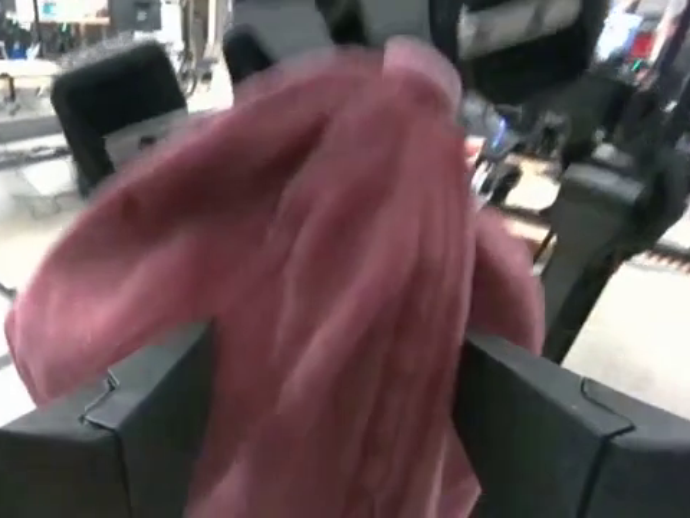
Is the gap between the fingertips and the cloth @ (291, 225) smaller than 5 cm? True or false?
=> True
